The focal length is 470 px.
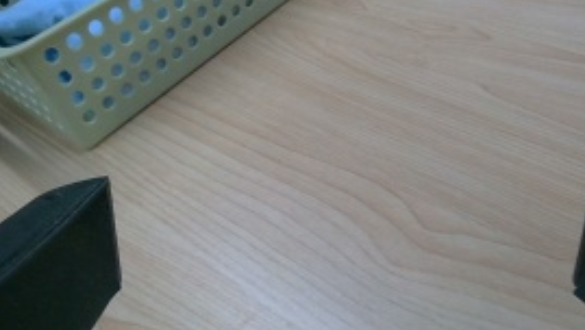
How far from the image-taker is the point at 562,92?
26.8 centimetres

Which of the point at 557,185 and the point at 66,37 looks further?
the point at 66,37

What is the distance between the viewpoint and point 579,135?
0.801ft

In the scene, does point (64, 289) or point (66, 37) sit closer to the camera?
point (64, 289)

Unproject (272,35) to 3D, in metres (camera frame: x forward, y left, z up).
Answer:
(0.365, 0.015, 0.100)

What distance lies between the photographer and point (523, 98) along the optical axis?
0.887 ft

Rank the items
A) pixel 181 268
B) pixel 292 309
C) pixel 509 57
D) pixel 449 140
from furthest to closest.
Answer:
1. pixel 509 57
2. pixel 449 140
3. pixel 181 268
4. pixel 292 309

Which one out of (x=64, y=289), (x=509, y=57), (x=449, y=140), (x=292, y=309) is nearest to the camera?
(x=64, y=289)

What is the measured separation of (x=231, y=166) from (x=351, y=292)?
0.106 m

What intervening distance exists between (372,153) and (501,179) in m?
0.068

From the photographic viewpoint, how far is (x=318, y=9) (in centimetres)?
38.1

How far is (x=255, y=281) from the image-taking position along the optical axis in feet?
0.725

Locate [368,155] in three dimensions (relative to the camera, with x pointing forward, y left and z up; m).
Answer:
(0.262, -0.042, 0.005)

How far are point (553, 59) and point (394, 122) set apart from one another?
111 mm

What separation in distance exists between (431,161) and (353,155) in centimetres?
4.2

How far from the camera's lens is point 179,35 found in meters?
0.323

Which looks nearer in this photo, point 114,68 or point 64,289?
point 64,289

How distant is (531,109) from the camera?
263 mm

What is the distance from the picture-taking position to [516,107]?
266 mm

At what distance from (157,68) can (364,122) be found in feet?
0.479

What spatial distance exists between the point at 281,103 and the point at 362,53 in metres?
0.071

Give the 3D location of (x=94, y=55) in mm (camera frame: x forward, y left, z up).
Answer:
(280, 117, 65)

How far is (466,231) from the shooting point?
0.717ft
